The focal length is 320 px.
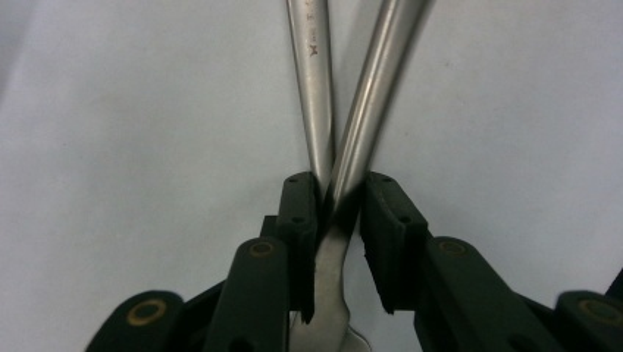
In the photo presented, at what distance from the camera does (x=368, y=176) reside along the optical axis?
9.1 cm

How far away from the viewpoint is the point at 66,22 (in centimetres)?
10.4

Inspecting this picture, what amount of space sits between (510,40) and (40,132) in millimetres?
160

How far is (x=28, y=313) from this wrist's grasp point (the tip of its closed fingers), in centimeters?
11.9

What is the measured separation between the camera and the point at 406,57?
10.3 cm

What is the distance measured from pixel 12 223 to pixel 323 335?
0.374ft

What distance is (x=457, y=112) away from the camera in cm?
10.5

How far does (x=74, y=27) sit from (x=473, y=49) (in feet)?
0.431

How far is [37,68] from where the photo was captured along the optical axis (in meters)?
0.106

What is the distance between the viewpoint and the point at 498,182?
0.353 feet

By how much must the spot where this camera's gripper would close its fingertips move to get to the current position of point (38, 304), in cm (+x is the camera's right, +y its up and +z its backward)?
(-10.7, -3.8, 0.0)

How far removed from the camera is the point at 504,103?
0.105m

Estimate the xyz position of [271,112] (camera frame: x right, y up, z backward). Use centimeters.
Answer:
(-1.3, 2.1, -10.6)

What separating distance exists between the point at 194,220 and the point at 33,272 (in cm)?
6.2

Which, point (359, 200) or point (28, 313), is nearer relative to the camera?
point (359, 200)

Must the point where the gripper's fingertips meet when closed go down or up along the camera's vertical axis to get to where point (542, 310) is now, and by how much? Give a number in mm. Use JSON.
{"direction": "down", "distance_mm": 17}

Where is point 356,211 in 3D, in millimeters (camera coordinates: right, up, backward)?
(13, -10, -92)

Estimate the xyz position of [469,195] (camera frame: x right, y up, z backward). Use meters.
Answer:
(0.054, -0.007, -0.108)

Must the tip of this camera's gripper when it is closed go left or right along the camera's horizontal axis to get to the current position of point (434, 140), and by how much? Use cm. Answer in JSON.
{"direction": "right", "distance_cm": 3.1}

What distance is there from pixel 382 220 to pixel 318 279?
3.0 centimetres

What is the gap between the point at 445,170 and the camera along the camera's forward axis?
10.7 cm

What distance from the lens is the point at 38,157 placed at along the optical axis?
10.9 centimetres

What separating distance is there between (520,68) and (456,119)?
0.026 m
